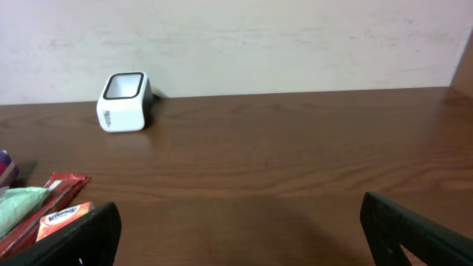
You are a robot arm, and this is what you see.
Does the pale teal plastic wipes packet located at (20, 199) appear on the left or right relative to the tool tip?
left
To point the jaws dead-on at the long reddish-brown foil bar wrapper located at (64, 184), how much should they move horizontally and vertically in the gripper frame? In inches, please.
9.4 to the left, then 5.3 down
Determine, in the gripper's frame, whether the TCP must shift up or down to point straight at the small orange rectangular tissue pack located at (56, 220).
down
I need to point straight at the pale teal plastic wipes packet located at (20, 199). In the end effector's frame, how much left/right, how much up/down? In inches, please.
9.8 to the left, then 4.5 down
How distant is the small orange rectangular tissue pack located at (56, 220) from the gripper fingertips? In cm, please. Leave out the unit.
26.6
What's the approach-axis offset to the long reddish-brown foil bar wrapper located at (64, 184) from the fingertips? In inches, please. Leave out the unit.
7.8
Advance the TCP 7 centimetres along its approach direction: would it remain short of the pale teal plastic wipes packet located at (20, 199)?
Yes.
